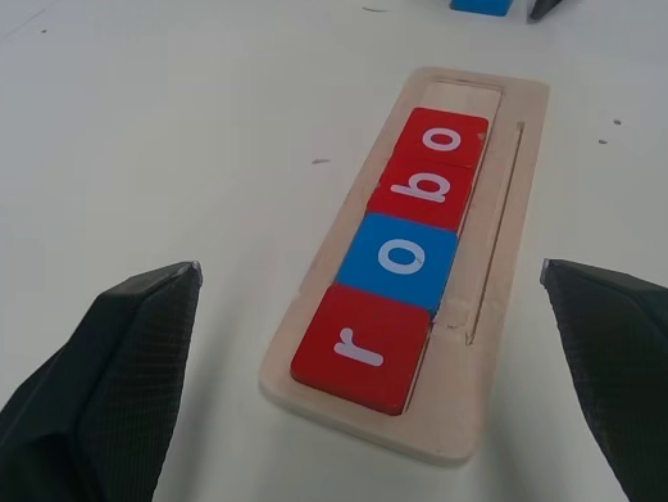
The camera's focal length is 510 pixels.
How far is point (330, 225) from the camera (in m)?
0.169
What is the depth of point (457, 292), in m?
0.140
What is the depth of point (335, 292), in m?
0.138
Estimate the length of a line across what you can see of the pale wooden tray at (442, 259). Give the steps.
Actual size ~ 5.6 cm
Opposite edges: (331, 228), (510, 279)
Size in pixels = sqrt((510 - 331)**2 + (279 - 228)**2) = 186 px
